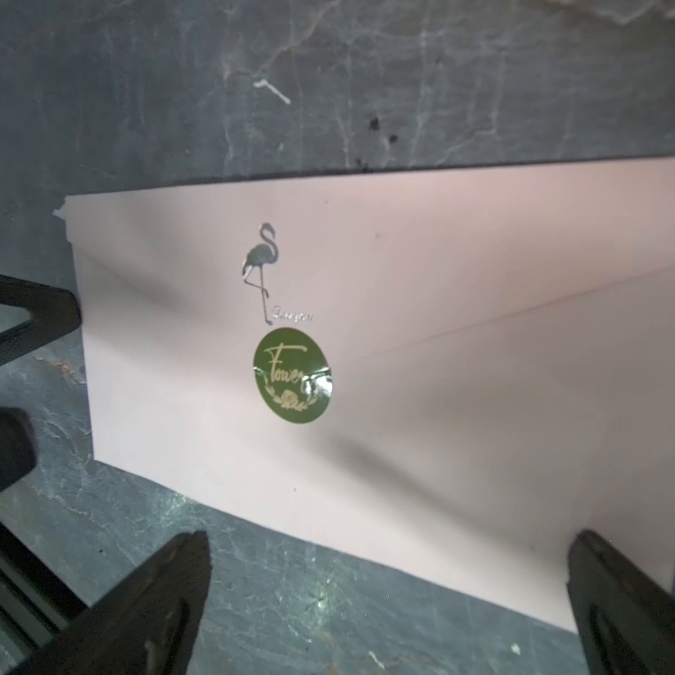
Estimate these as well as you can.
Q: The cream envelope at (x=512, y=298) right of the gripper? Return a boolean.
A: True
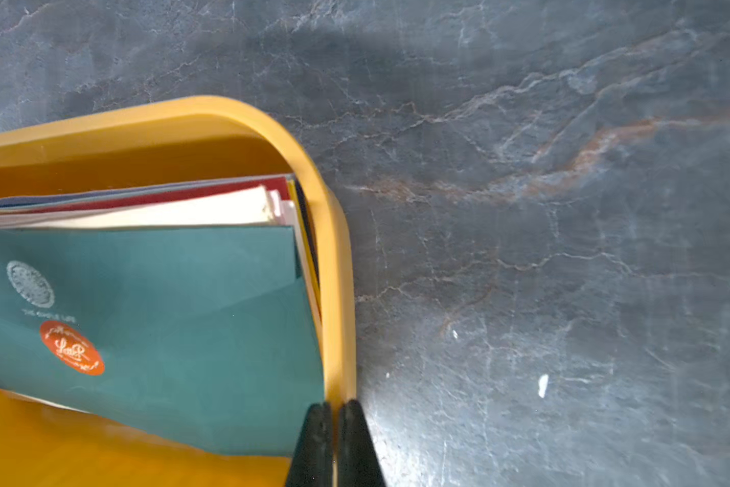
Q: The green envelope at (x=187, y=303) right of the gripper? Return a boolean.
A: False
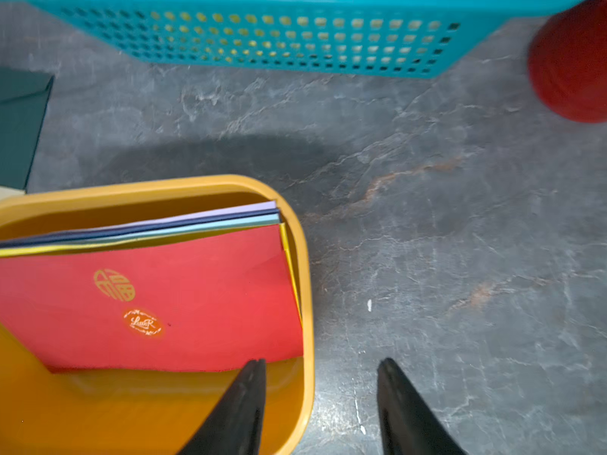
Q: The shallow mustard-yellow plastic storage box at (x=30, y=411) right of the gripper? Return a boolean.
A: False
